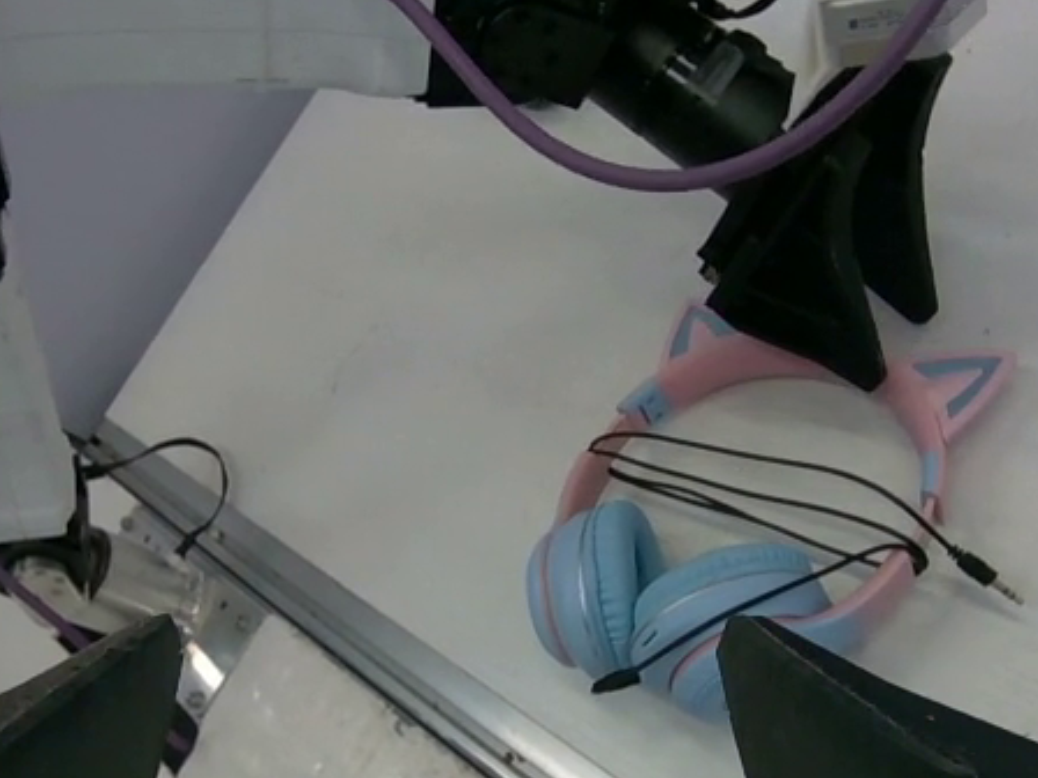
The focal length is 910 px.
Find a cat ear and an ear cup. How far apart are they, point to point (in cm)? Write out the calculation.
Cat ear: pixel (965, 383), depth ≈ 41.0 cm
Ear cup: pixel (594, 563), depth ≈ 41.3 cm
Difference in the image plane ≈ 18.7 cm
Depth difference = 41.3 − 41.0 = 0.3 cm
Total distance = √(difference in the image plane² + depth difference²) = √(18.7² + 0.3²) = 18.7 cm
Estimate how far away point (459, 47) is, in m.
0.344
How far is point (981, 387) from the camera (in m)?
0.403
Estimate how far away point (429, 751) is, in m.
0.503
